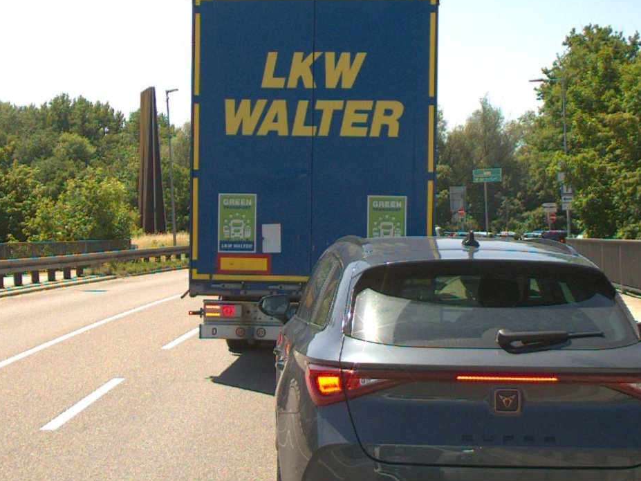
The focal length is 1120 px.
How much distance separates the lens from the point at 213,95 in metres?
11.6

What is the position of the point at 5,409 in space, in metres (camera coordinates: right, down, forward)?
(-2.66, 1.36, 9.33)

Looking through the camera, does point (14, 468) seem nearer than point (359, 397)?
No

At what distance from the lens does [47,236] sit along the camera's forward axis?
42.8 m

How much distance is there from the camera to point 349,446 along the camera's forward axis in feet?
13.9

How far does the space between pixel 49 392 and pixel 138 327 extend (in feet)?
22.7

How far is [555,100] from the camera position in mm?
61010

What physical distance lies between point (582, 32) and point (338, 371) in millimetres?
70010

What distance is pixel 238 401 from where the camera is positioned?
1008 cm

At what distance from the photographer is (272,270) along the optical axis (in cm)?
1152

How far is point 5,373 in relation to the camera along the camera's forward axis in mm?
11521

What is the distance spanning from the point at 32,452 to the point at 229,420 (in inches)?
76.9

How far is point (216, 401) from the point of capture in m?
10.1

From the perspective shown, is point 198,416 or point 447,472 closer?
point 447,472

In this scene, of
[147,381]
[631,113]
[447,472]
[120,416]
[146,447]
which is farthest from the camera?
[631,113]

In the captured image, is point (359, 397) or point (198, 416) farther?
point (198, 416)

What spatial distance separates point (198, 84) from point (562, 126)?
170 feet

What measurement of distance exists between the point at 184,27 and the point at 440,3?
8.72 feet

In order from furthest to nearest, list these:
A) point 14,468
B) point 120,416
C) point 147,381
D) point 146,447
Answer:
1. point 147,381
2. point 120,416
3. point 146,447
4. point 14,468

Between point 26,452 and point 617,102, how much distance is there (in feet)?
158

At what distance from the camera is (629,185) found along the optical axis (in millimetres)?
44296

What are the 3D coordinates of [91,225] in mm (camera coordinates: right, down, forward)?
(-8936, -542, 43227)

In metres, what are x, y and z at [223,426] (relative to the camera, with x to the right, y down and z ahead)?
(-0.76, 1.37, 8.65)
